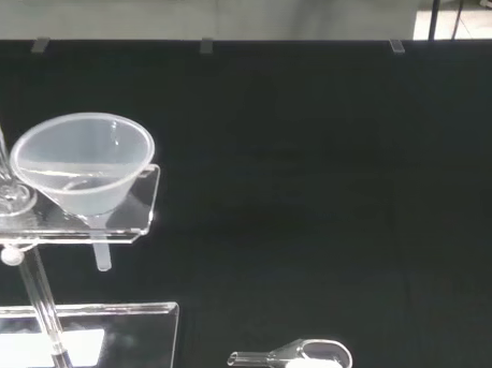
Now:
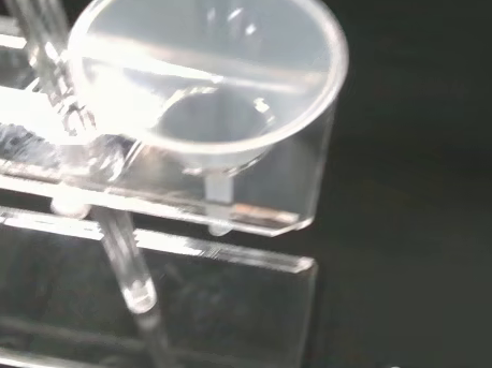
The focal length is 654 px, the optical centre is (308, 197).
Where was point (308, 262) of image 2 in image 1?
[172, 304]
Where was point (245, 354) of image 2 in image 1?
[134, 367]
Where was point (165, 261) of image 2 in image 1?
[73, 320]
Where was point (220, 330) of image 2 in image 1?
[116, 356]
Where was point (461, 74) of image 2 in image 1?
[268, 177]
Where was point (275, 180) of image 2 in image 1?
[128, 215]
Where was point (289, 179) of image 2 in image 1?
[136, 213]
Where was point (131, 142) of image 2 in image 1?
[46, 210]
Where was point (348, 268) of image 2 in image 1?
[201, 305]
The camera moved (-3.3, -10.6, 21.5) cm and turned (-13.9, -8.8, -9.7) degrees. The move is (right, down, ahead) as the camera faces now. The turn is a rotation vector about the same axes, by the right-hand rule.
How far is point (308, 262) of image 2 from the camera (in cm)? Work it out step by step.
Match in image 1: (172, 304)
Lens distortion: small
Corrected for the turn = (172, 304) rotated by (13.9, 8.8, 9.7) degrees = (273, 129)
Parallax in y = 129 - 262 = -133 px
Pixels from centre = 129 - 197 = -68 px
Depth = (focal length * move down - pixels from centre * move ahead) / parallax = (654 * (-10.6) - (-68) * 21.5) / (-133) = (-6932.4 - (-1462)) / (-133) = -5470.4 / (-133) = 41.1 cm
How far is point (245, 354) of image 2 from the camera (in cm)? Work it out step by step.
Match in image 1: (134, 367)
Lens distortion: small
Corrected for the turn = (134, 367) rotated by (13.9, 8.8, 9.7) degrees = (230, 181)
Parallax in y = 181 - 354 = -173 px
Pixels from centre = 181 - 197 = -16 px
Depth = (focal length * move down - pixels from centre * move ahead) / parallax = (654 * (-10.6) - (-16) * 21.5) / (-173) = (-6932.4 - (-344)) / (-173) = -6588.4 / (-173) = 38.1 cm
